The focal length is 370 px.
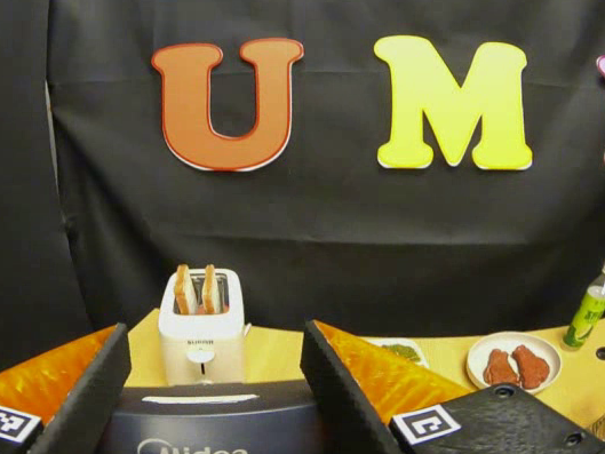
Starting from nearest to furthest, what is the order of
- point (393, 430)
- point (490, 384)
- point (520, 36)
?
point (393, 430)
point (490, 384)
point (520, 36)

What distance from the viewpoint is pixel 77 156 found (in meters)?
0.724

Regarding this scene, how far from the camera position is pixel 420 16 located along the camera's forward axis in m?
0.622

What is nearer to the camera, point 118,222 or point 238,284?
point 238,284

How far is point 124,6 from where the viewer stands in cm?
62.0

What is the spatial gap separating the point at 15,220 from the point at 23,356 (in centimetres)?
41.2

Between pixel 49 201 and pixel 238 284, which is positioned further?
pixel 49 201

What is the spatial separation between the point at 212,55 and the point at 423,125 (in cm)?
47.0

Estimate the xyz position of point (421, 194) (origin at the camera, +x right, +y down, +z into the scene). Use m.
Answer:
(0.249, -0.068, 0.730)

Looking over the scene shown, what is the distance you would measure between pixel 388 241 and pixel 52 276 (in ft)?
2.586

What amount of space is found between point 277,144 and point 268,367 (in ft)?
1.607

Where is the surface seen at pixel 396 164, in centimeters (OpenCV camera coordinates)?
(19.4, -13.8, 71.8)

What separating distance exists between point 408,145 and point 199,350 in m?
0.569

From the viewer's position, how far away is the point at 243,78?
2.227 ft

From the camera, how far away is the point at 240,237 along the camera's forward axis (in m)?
0.773

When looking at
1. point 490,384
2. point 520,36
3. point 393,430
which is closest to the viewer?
point 393,430

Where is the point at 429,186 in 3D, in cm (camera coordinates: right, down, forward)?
(26.6, -8.5, 72.4)

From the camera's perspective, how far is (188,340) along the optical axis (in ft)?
1.465

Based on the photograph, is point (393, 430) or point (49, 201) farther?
point (49, 201)

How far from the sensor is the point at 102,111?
2.245 feet

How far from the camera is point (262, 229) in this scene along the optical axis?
766 millimetres

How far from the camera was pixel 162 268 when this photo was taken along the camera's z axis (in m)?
0.806

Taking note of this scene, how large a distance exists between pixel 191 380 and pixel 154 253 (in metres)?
0.412
